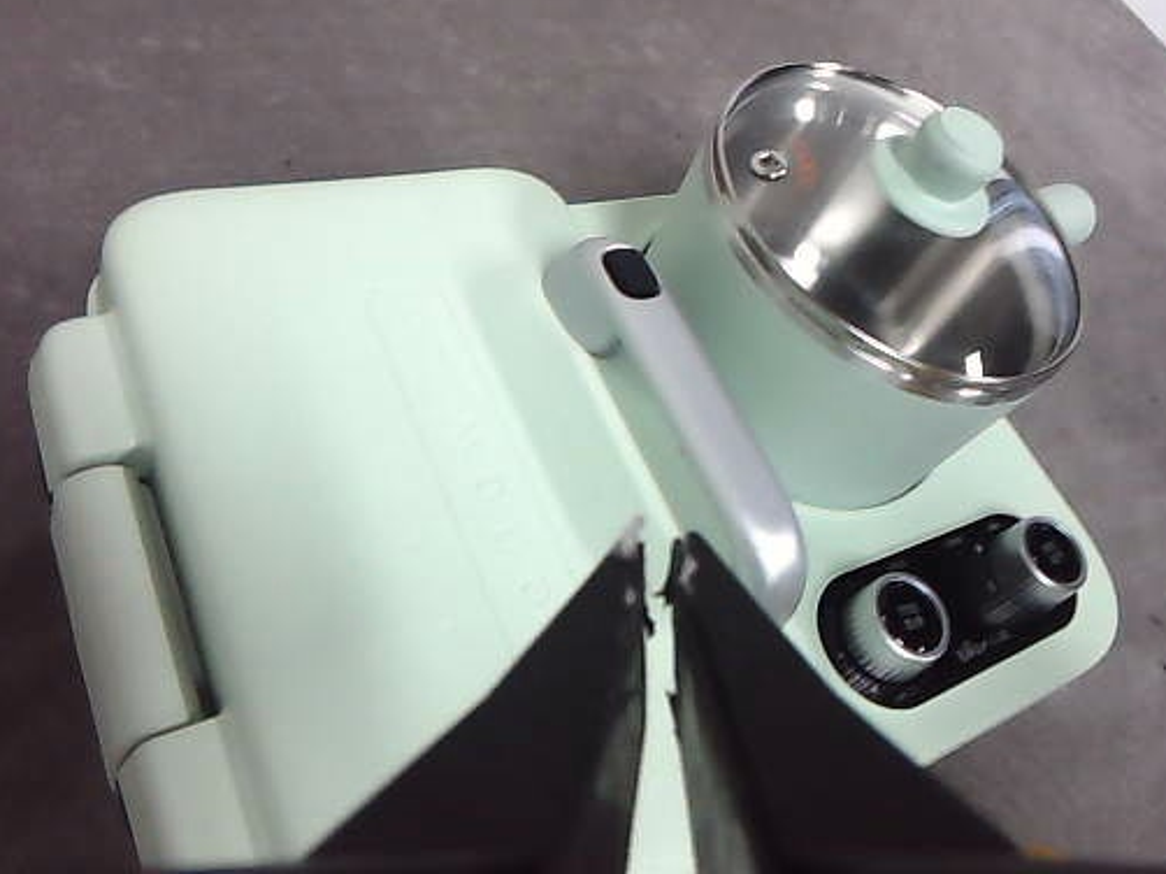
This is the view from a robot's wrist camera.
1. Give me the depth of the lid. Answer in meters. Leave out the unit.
0.370
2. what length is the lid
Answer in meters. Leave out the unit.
0.154
